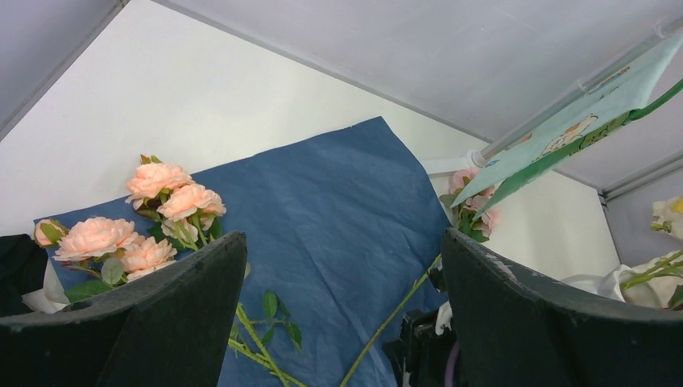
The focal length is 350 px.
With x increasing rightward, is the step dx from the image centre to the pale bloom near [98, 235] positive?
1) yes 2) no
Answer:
2)
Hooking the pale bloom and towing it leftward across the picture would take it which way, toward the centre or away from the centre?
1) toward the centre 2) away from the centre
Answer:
2)
